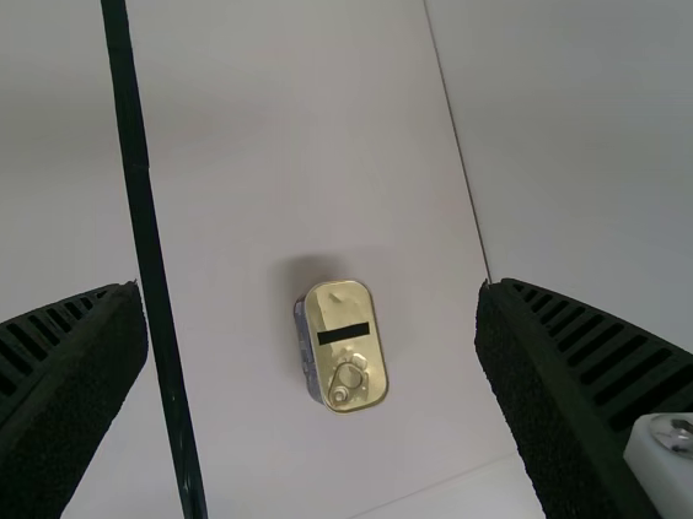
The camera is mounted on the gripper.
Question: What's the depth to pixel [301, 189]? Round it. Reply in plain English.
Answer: The scene depth at pixel [301, 189] is 43 cm.

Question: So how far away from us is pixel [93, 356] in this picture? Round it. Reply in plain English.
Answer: Looking through the camera, pixel [93, 356] is about 9 cm away.

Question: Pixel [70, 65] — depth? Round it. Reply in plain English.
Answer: From the viewpoint of this photo, pixel [70, 65] is 38 cm away.

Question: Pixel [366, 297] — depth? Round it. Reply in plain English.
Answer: Pixel [366, 297] is at a depth of 38 cm.

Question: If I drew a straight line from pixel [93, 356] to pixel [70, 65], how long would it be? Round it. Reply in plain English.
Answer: The actual distance between pixel [93, 356] and pixel [70, 65] is close to 38 cm.

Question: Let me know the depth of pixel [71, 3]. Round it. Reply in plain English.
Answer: Measured from the camera, pixel [71, 3] is 39 cm away.

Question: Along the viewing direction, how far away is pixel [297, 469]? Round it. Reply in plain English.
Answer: The camera is separated from pixel [297, 469] by 39 cm.

